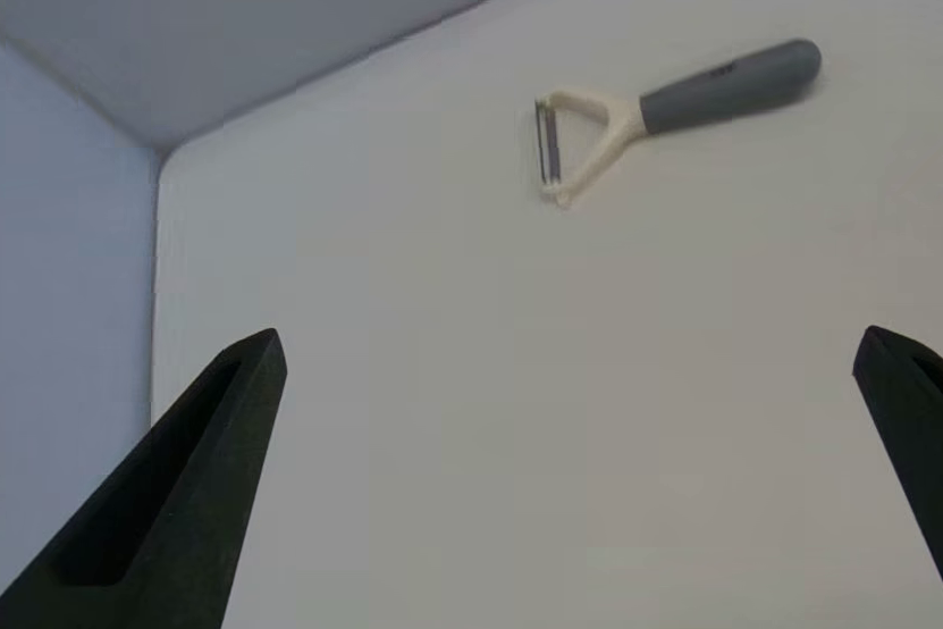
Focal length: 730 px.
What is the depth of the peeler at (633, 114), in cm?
35.2
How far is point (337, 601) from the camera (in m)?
0.348
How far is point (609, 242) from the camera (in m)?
0.365
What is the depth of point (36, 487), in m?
0.360
